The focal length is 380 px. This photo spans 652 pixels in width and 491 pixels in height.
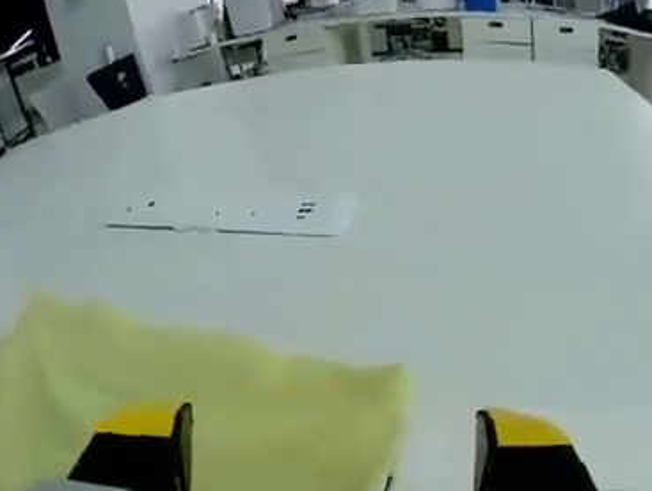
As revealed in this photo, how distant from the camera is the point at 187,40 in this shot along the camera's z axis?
2150 mm

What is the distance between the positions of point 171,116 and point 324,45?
152.6cm

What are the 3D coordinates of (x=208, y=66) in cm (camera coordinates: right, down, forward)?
(-96.1, -145.4, 270.9)

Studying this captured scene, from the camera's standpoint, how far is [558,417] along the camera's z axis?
15.1cm

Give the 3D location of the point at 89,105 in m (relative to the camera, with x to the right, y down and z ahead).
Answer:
(-1.229, -0.716, 1.568)

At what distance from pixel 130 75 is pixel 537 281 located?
2.75 m

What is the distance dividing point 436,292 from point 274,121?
42.0 centimetres

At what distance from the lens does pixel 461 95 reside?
0.52 meters

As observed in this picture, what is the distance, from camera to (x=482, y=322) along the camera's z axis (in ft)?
0.69

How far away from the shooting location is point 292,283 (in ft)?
0.88

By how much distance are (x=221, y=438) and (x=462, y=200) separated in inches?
10.32

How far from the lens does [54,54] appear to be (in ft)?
7.45

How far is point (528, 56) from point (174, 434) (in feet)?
7.08

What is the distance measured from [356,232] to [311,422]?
16.4cm

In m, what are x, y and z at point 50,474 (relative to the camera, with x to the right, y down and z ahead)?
(-0.174, 0.146, 0.156)

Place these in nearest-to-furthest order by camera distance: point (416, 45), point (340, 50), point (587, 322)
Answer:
point (587, 322) < point (340, 50) < point (416, 45)

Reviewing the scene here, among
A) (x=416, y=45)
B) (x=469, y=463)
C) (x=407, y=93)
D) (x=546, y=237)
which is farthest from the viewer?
(x=416, y=45)

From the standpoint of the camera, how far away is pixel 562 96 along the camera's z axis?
47.4 centimetres

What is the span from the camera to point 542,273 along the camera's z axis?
8.96 inches

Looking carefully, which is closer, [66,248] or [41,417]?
[41,417]

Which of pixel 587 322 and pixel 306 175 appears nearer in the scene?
pixel 587 322

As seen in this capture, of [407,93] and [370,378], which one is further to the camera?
[407,93]

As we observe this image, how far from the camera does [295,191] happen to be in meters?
0.37
